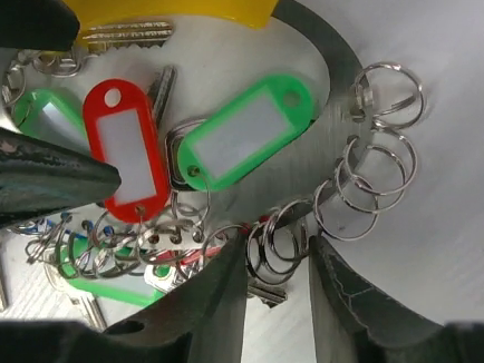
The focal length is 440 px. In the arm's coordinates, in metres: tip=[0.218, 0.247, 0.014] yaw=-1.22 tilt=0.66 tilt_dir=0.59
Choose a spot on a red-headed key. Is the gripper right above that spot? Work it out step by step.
Red-headed key: at (121, 129)
Going straight down, the gripper lands at: (278, 243)
Offset right in the picture ≈ -0.052 m
Offset up in the picture ≈ 0.039 m
Picture right, in the arm's axes = (cos(yaw), sin(yaw)) = (cos(-1.22), sin(-1.22)) = (0.344, -0.939)
Picture up, in the arm's axes = (-sin(yaw), cos(yaw)) = (0.939, 0.344)
Move = offset right * picture right + offset up * picture up = -0.052 * (0.344, -0.939) + 0.039 * (0.939, 0.344) = (0.019, 0.062) m
Goal = tip + move = (0.218, 0.247) + (0.019, 0.062) = (0.237, 0.309) m
Length of the move = sqrt(0.019^2 + 0.062^2) = 0.065 m
Lined up (within 0.02 m)? 0.065 >= 0.02, so no
